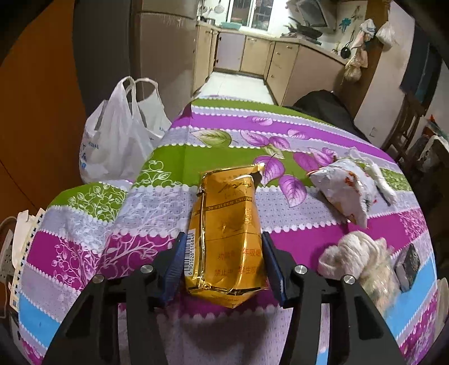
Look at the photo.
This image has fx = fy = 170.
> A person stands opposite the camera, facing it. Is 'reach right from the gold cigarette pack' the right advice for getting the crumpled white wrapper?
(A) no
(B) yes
A
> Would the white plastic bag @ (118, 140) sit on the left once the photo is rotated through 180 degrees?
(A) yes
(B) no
B
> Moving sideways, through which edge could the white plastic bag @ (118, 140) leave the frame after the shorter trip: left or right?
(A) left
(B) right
A
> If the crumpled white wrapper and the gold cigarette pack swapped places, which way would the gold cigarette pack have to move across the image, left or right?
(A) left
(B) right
B
